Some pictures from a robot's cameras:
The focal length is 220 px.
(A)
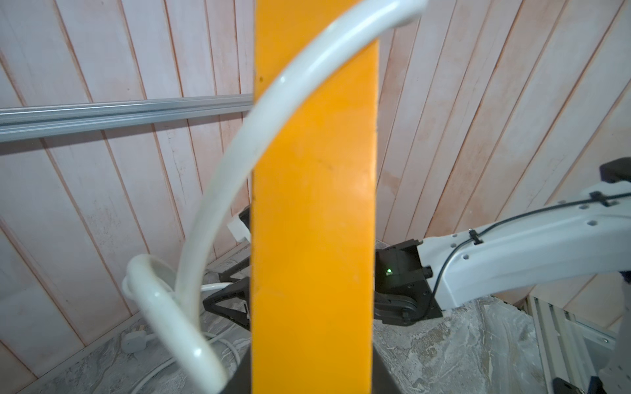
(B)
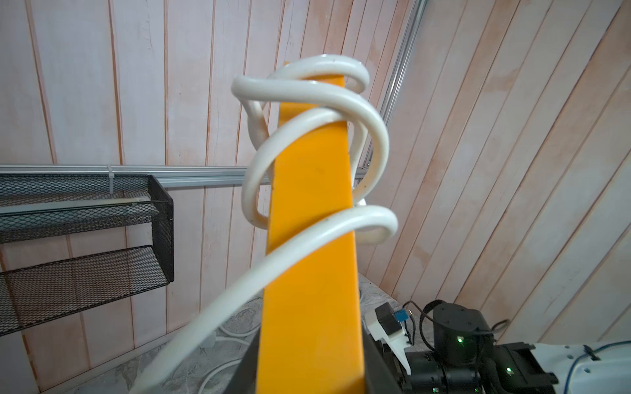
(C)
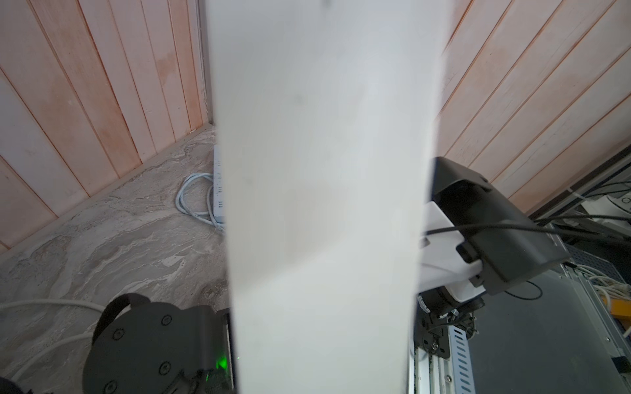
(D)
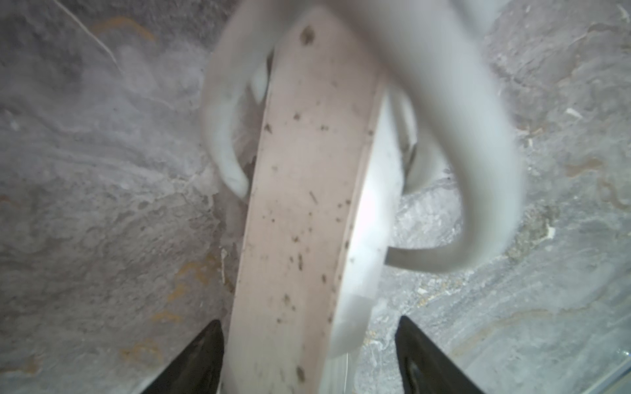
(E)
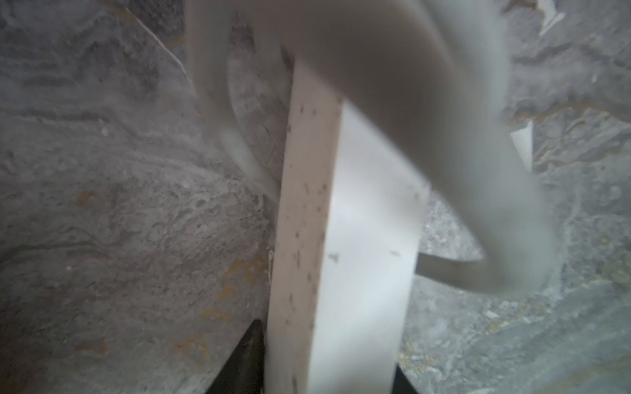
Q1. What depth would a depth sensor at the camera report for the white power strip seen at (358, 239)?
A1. Relative to the camera, the white power strip seen at (358, 239) sits at a depth of 5.5 centimeters.

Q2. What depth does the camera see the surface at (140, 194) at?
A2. In this image, the depth of the surface at (140, 194) is roughly 8.9 centimeters.

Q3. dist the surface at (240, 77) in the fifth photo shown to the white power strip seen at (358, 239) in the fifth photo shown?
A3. The Euclidean distance from the surface at (240, 77) in the fifth photo shown to the white power strip seen at (358, 239) in the fifth photo shown measures 7.4 centimeters.

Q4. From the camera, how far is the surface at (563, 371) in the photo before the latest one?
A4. The estimated depth of the surface at (563, 371) in the photo before the latest one from the camera is 16.6 centimeters.

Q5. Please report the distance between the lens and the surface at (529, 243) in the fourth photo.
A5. In camera coordinates, the surface at (529, 243) in the fourth photo has a depth of 13.6 centimeters.

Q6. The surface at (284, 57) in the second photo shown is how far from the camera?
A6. In camera coordinates, the surface at (284, 57) in the second photo shown has a depth of 49.8 centimeters.

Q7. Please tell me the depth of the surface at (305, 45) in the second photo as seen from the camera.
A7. Relative to the camera, the surface at (305, 45) in the second photo sits at a depth of 52.3 centimeters.

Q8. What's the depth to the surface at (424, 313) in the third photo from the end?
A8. The estimated depth of the surface at (424, 313) in the third photo from the end from the camera is 47.1 centimeters.

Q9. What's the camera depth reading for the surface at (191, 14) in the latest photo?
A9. From where the picture was taken, the surface at (191, 14) in the latest photo is about 8.2 centimeters away.

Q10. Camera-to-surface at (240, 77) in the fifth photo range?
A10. The estimated depth of the surface at (240, 77) in the fifth photo from the camera is 8.6 centimeters.

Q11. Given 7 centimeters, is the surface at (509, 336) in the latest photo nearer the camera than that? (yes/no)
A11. no

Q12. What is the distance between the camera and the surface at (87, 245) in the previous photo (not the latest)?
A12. Measured from the camera, the surface at (87, 245) in the previous photo (not the latest) is 8.4 centimeters away.

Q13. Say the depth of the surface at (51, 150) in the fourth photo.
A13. From where the picture was taken, the surface at (51, 150) in the fourth photo is about 7.7 centimeters away.

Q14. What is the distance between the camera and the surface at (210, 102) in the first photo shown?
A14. Seen from the camera, the surface at (210, 102) in the first photo shown lies at a depth of 43.1 centimeters.

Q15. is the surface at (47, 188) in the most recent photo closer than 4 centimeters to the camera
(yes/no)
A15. no

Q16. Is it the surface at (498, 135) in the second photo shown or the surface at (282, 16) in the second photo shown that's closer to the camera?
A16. Looking at the surface at (498, 135) in the second photo shown and the surface at (282, 16) in the second photo shown, the camera sits closer to the surface at (282, 16) in the second photo shown.

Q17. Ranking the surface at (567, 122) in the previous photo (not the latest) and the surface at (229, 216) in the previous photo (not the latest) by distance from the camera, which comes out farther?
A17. Of the surface at (567, 122) in the previous photo (not the latest) and the surface at (229, 216) in the previous photo (not the latest), the one sitting further away is the surface at (567, 122) in the previous photo (not the latest).

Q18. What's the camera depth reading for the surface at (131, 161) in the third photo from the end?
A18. Looking through the camera, the surface at (131, 161) in the third photo from the end is about 54.4 centimeters away.

